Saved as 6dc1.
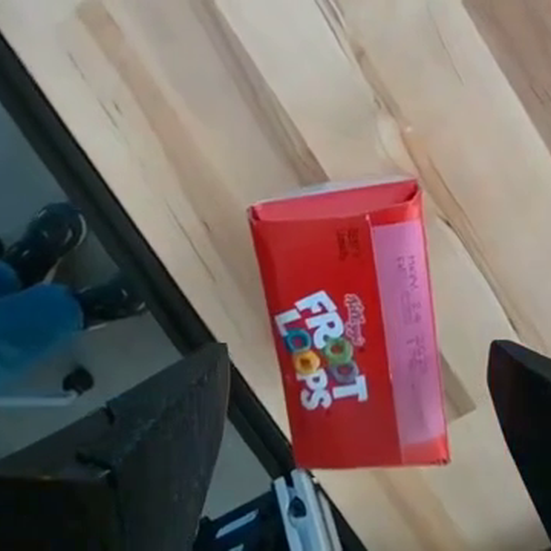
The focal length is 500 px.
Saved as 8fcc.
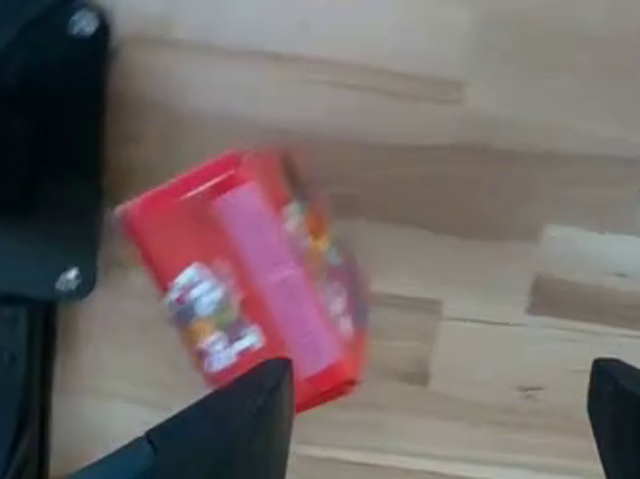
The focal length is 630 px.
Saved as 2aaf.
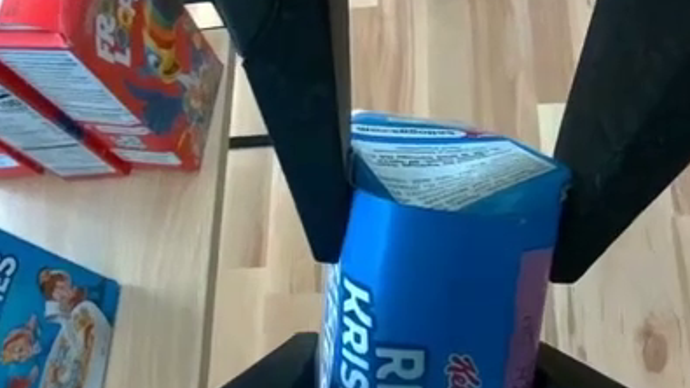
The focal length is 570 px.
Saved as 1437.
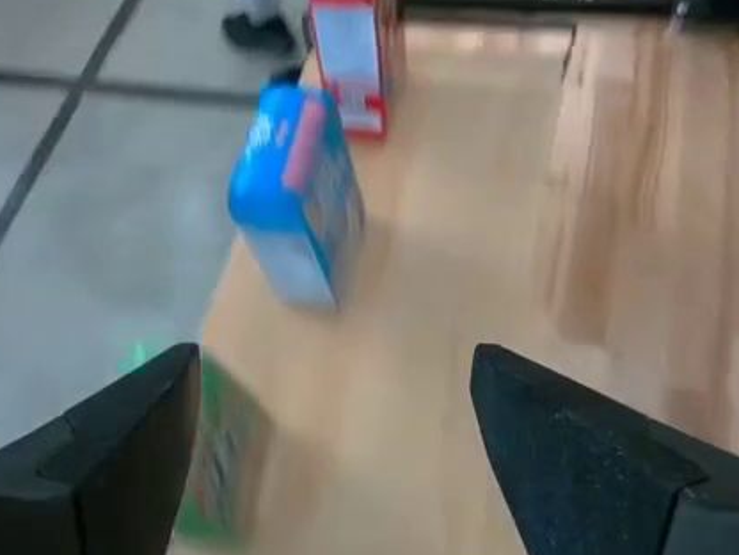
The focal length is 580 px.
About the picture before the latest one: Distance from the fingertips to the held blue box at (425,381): 2.9 centimeters.
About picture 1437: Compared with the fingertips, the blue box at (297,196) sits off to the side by 0.8 centimeters left.
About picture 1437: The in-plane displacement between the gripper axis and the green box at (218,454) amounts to 4.4 centimeters left and 11.2 centimeters down.
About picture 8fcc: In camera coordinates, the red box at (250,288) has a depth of 17.0 centimeters.
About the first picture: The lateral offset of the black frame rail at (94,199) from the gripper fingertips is 12.6 centimeters left.
